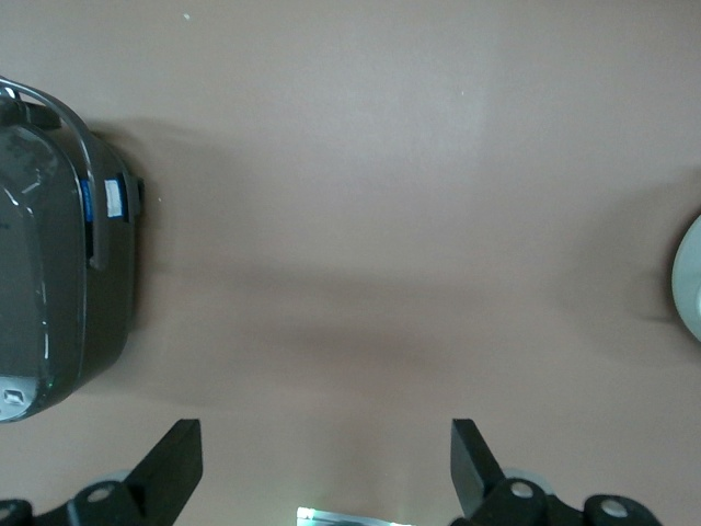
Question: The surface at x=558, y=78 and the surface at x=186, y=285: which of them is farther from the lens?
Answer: the surface at x=186, y=285

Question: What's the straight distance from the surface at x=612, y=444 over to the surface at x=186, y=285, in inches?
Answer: roughly 26.7 in

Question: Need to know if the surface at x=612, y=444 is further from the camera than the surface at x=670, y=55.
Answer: yes

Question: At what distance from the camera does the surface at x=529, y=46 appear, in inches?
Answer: roughly 21.0 in

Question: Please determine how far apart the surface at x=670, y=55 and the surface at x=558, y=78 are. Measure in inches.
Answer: roughly 5.3 in

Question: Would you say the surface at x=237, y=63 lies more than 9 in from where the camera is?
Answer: yes

